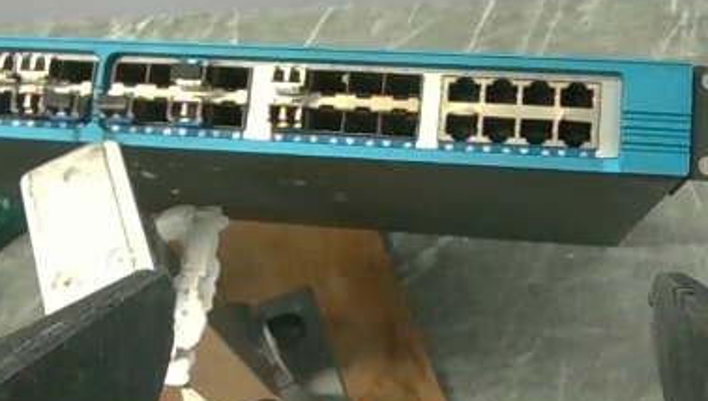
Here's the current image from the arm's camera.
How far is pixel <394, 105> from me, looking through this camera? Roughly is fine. Looks like 31 cm.
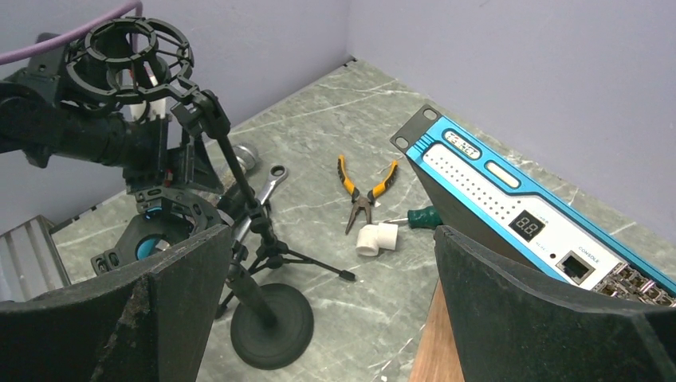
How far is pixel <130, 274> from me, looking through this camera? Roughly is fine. Looks like 9 cm.
